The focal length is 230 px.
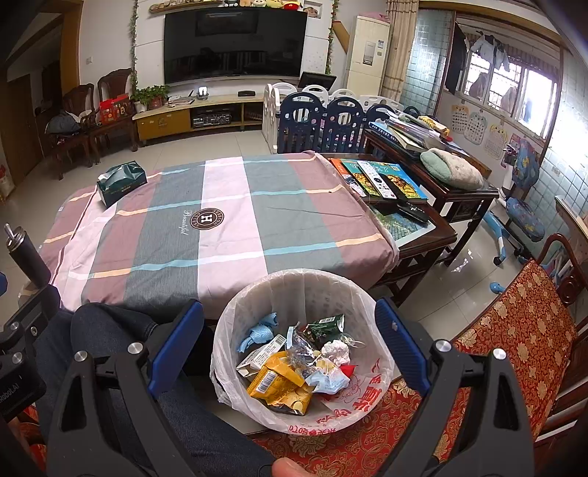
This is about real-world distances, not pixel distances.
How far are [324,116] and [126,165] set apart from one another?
1.530m

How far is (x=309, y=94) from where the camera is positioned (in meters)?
1.469

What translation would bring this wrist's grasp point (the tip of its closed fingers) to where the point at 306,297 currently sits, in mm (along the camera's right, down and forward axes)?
(28, 76, 291)

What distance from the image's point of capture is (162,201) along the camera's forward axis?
54.0 centimetres

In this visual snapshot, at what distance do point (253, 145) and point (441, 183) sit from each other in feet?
5.972

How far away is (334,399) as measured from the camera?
1.011ft

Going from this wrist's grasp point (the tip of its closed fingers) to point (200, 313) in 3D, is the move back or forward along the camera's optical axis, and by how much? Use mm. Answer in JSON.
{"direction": "back", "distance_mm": 20}

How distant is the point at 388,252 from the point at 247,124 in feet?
7.660

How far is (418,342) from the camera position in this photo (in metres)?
0.075

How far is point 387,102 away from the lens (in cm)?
231.1

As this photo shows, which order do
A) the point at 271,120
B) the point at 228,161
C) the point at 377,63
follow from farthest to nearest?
1. the point at 377,63
2. the point at 271,120
3. the point at 228,161

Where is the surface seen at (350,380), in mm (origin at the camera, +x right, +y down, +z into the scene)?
(106, 253, 336)

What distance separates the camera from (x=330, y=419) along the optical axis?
0.233m

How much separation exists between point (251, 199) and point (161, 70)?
8.541ft

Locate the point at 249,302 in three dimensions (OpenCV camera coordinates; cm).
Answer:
(-7.0, 10.8, 36.7)

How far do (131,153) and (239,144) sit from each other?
1240 millimetres

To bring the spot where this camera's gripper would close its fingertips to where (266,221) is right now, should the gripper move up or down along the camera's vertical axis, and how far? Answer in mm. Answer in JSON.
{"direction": "up", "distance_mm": 76}

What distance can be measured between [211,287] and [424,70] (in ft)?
10.585

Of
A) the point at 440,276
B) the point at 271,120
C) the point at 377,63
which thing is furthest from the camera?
the point at 377,63

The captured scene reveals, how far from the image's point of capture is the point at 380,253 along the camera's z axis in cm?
46.8

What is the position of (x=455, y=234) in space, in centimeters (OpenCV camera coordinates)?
(50.0, -1.3, 55.8)

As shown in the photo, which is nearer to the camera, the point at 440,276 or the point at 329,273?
the point at 329,273

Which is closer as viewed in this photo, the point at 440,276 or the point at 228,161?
the point at 228,161

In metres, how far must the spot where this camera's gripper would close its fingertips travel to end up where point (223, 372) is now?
0.219

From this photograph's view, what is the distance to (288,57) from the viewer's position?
210.3 centimetres

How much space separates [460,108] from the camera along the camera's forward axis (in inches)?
94.86

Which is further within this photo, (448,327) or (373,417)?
(448,327)
